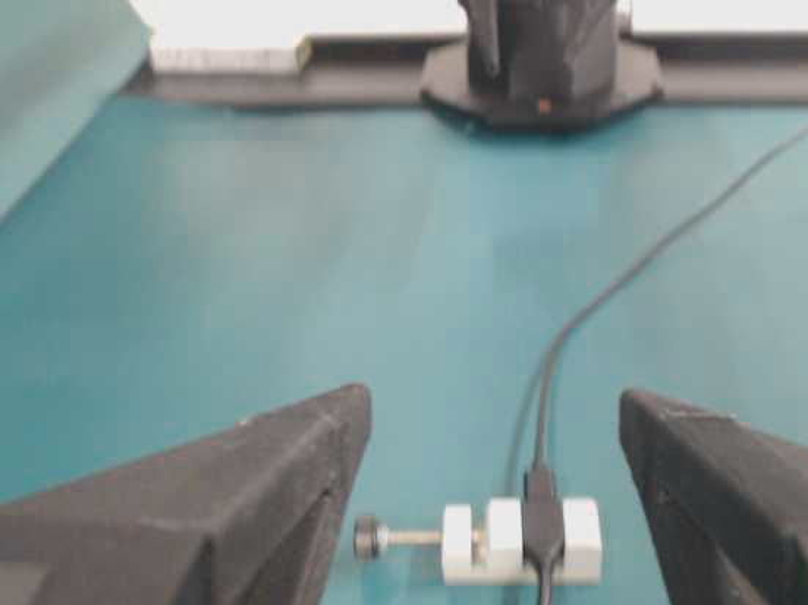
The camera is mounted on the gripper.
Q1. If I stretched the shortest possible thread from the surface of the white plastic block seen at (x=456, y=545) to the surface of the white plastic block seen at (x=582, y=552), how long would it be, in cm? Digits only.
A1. 3.5

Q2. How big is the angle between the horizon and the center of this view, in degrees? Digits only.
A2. 33

